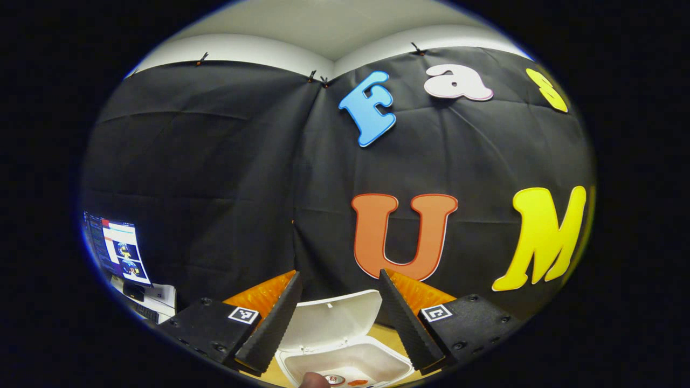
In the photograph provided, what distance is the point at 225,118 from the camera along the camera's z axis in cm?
47.9

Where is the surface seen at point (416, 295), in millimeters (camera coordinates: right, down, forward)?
(47, 71, 88)

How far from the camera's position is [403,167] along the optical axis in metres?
0.452

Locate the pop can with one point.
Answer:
[335,379]

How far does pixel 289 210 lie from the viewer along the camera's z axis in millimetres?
653

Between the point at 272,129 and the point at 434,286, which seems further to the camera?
the point at 272,129

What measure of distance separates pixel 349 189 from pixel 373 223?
0.151 meters

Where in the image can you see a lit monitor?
(119, 250)

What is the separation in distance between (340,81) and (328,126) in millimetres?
309

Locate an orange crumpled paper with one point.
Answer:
[356,382]

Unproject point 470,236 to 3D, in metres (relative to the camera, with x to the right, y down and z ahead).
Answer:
(0.292, 0.098, 0.316)

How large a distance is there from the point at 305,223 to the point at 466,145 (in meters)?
0.604

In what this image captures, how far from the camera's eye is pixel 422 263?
15.00 inches

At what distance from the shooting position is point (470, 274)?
0.969 ft

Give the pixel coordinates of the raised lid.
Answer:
(329, 319)

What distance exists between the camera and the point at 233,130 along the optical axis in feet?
1.676

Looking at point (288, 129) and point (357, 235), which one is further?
point (288, 129)

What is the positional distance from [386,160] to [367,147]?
3.47 inches

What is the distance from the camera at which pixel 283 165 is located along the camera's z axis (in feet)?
2.097

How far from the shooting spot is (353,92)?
594 millimetres

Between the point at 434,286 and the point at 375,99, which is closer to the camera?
the point at 434,286

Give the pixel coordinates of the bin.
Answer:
(377,362)
